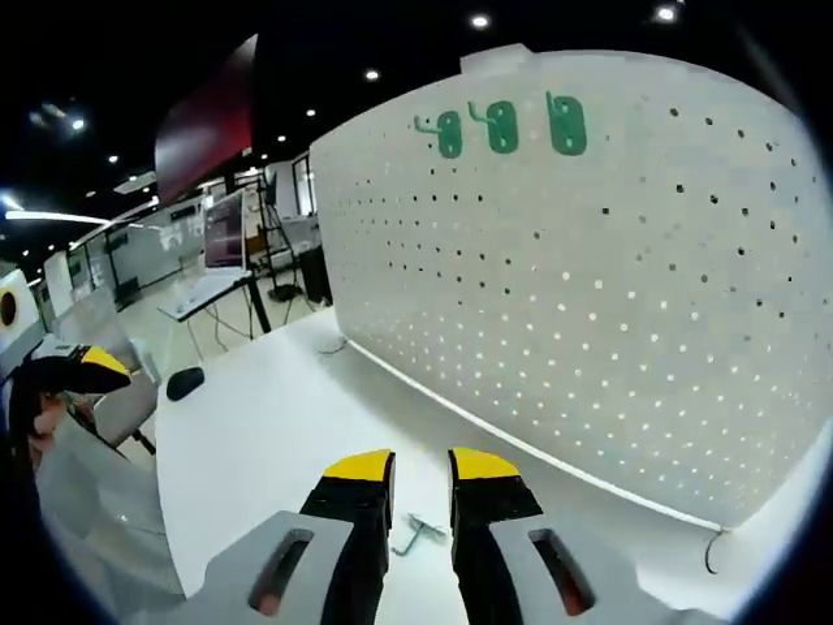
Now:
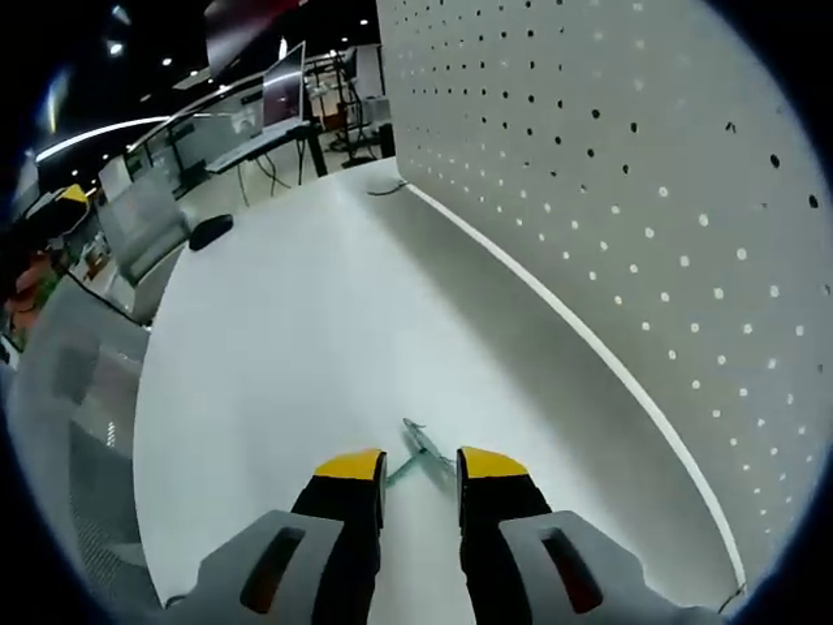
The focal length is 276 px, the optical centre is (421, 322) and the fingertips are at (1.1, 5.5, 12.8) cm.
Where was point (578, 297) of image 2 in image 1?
[506, 413]
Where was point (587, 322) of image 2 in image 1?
[515, 435]
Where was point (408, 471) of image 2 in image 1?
[416, 541]
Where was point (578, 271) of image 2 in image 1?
[507, 395]
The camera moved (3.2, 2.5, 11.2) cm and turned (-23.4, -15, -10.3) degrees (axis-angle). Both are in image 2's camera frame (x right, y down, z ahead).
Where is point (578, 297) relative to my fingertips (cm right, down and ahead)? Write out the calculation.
In image 1: (506, 413)
Lens distortion: too large to triangulate
Depth ≈ 17.8 cm
Right of the camera ≈ 11.5 cm
Down from the camera ≈ -1.8 cm
From the fingertips = (right, down, depth) - fingertips = (11.5, -1.8, 17.8) - (1.1, 5.5, 12.8) = (10.4, -7.3, 5.0) cm
Would closing now pinch that exact spot? no
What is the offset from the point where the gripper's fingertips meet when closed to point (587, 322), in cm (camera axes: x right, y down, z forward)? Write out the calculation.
In image 1: (515, 435)
Lens distortion: too large to triangulate
Depth ≈ 17.7 cm
Right of the camera ≈ 12.3 cm
Down from the camera ≈ 0.0 cm
From the fingertips = (right, down, depth) - fingertips = (12.3, 0.0, 17.7) - (1.1, 5.5, 12.8) = (11.2, -5.5, 4.9) cm
Would closing now pinch that exact spot? no
